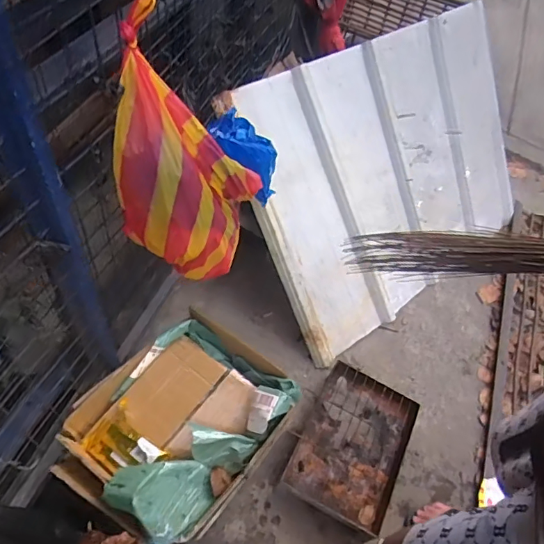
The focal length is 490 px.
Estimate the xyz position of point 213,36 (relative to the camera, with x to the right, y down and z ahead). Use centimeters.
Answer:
(-11.7, -48.3, 102.0)

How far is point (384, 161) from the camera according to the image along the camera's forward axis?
152.4 centimetres

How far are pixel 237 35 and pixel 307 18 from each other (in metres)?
0.472

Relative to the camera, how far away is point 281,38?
1.431 m

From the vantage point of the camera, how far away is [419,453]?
1.293 meters

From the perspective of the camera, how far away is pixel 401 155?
1.543 m

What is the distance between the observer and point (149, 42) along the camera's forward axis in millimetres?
839

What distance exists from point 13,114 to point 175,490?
2.075 feet

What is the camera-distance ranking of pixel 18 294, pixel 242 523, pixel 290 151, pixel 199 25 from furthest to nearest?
pixel 290 151 > pixel 242 523 > pixel 199 25 > pixel 18 294

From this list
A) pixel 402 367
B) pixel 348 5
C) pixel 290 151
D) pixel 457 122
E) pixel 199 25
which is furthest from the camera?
pixel 348 5

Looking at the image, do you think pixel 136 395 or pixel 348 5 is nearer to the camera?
pixel 136 395

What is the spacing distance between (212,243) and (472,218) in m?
1.183

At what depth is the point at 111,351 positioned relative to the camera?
1044mm

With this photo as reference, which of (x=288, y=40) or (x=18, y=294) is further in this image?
(x=288, y=40)

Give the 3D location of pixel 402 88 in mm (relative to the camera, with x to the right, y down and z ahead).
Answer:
(401, -560, 1482)

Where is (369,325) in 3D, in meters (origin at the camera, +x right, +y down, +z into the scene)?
(0.300, 0.162, 1.465)

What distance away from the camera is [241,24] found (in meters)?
1.136

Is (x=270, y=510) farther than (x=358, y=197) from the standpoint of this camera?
No

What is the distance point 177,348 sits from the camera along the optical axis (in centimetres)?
103.2

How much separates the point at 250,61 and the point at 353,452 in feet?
3.375

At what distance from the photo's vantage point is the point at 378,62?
1412 millimetres

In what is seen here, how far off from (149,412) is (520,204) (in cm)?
176.3

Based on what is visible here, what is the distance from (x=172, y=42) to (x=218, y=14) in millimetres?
194
